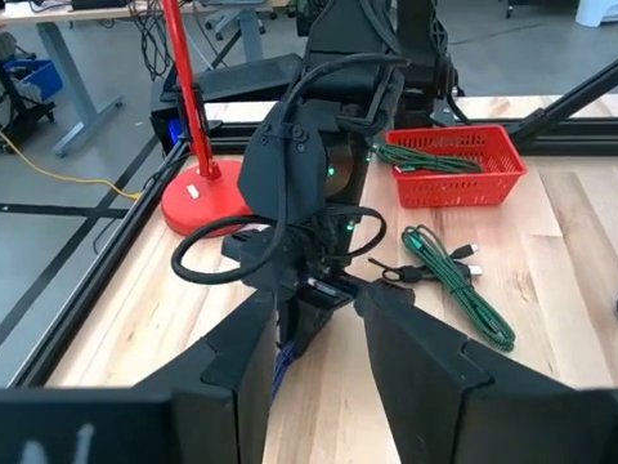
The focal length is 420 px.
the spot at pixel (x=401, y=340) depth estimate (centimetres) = 8.1
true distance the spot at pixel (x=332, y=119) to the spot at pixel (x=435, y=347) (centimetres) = 23.5
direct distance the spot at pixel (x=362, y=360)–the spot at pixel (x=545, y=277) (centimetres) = 21.8
